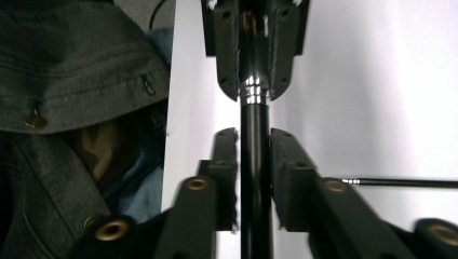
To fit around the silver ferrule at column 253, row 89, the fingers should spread 1.2 centimeters.
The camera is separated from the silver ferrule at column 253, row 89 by 9.7 centimeters.
